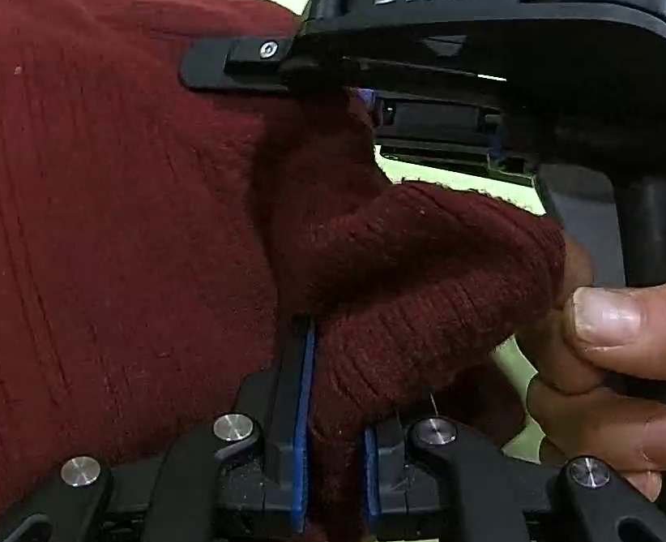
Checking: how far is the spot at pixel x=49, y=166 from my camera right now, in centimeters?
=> 11.8 centimeters
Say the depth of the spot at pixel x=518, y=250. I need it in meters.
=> 0.085 meters
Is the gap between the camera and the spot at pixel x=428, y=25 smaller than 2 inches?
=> No
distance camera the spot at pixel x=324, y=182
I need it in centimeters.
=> 13.0 centimeters
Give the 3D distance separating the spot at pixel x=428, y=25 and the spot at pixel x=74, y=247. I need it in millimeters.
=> 97 millimeters
